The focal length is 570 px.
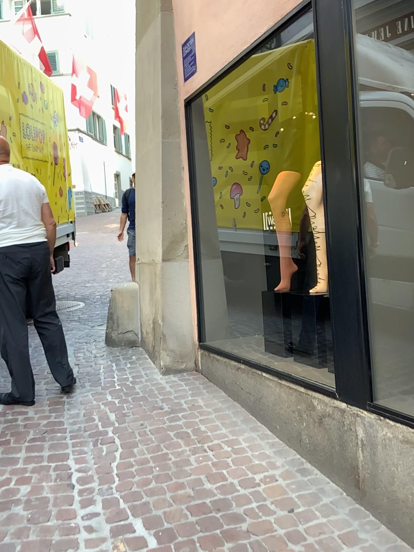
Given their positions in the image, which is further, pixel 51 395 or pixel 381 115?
pixel 51 395

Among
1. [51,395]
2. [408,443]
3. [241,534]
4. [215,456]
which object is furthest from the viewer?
[51,395]

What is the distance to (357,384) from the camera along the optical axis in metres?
2.42

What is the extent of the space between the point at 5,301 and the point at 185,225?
1341mm

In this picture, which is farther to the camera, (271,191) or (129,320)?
(129,320)

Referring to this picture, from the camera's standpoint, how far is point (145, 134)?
4381 mm

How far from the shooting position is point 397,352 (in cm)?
242

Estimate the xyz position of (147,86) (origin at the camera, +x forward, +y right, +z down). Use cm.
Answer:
(427, -45, -143)

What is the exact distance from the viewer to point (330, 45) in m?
2.37

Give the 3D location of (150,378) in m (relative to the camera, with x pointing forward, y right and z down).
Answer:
(4.08, -0.40, 0.72)

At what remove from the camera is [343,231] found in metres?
2.35

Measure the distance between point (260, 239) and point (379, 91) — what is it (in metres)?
1.96

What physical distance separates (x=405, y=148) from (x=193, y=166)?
2037 millimetres

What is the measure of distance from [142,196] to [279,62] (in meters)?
1.59

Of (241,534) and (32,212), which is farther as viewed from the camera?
(32,212)

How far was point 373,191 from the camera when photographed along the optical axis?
7.81ft

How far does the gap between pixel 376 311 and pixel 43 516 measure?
163 centimetres

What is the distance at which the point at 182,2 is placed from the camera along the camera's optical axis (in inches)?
157

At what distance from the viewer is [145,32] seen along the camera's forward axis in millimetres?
4281

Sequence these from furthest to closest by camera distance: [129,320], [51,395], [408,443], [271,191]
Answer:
[129,320] → [51,395] → [271,191] → [408,443]

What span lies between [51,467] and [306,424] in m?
1.26

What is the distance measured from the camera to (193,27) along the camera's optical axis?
12.7 ft

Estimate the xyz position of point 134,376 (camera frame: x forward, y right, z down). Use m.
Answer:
(4.13, -0.52, 0.71)
